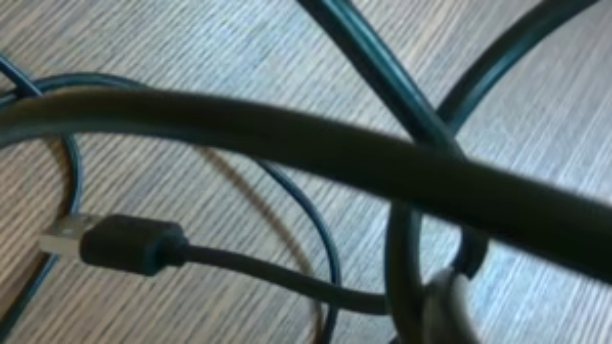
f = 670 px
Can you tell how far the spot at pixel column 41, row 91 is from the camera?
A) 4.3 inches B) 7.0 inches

B)

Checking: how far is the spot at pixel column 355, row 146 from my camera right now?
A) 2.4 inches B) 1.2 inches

A)

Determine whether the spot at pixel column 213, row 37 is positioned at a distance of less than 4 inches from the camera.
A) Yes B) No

B)

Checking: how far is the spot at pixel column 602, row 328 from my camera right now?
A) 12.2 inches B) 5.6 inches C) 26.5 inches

A)

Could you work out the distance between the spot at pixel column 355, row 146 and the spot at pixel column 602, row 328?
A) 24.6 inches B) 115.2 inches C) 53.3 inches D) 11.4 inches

D)

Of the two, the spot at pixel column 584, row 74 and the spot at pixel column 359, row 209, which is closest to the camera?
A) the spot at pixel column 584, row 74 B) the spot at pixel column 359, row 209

B)

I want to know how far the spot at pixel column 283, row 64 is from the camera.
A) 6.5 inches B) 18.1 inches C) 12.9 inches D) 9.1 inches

D)

